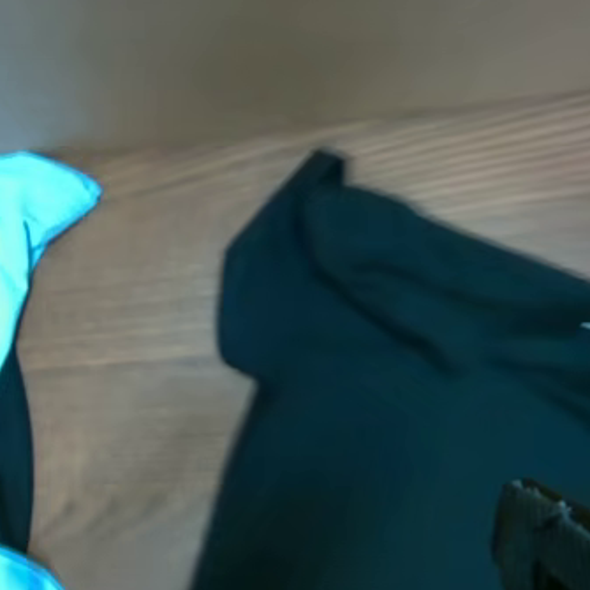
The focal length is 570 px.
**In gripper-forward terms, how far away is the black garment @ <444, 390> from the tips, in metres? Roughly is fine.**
0.23 metres

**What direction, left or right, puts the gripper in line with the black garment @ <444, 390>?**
right

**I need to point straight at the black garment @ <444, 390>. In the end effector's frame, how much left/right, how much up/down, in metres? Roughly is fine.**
0.14 metres to the right, 0.14 metres down

